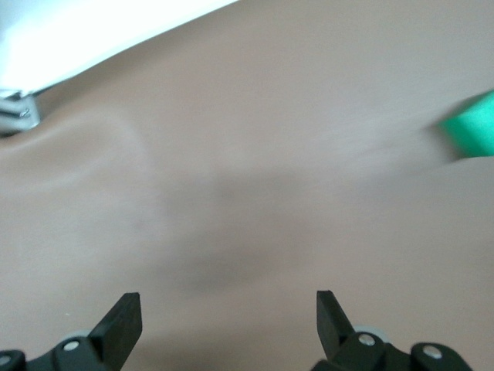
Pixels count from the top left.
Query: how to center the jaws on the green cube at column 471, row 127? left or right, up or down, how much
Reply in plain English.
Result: Shift it 8.7 in right and 4.0 in up.
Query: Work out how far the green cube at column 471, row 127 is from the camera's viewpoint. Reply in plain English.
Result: Roughly 10.9 in.
